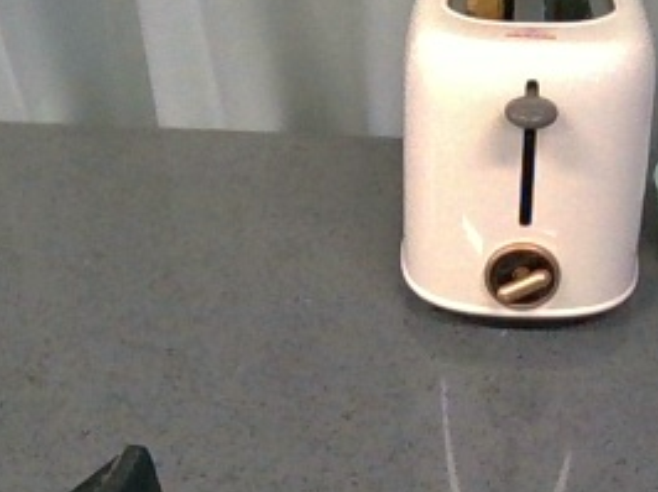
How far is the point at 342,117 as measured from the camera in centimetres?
79.6

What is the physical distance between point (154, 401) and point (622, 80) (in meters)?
0.280

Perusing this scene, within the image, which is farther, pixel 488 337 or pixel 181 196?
pixel 181 196

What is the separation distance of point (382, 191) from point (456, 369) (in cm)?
21.9

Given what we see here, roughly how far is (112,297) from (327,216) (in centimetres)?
15.5

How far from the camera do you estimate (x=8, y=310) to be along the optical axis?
59.4 centimetres

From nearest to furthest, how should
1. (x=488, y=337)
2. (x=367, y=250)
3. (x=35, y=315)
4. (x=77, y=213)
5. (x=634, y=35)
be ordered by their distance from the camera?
(x=634, y=35) < (x=488, y=337) < (x=35, y=315) < (x=367, y=250) < (x=77, y=213)

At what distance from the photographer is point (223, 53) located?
756mm

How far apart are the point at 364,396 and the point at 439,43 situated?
0.180 m

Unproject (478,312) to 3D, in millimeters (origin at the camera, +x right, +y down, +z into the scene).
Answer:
(81, 36, 527)

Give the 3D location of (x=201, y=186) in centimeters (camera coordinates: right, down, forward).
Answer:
(-8.9, -4.2, 72.9)

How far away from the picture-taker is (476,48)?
0.469 m

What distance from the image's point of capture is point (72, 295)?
0.604 meters

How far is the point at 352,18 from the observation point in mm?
747

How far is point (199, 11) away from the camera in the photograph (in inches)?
28.87

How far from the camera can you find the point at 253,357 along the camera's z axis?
1.766 ft

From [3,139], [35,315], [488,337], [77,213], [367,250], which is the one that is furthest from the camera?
[3,139]

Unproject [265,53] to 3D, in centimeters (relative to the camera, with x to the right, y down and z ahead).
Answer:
(-4.6, -14.6, 76.8)

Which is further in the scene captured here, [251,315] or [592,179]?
[251,315]

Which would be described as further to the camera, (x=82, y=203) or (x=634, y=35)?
(x=82, y=203)

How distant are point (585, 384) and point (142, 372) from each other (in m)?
0.231

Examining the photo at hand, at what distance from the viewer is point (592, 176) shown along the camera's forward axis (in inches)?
18.86

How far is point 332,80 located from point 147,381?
0.341 m
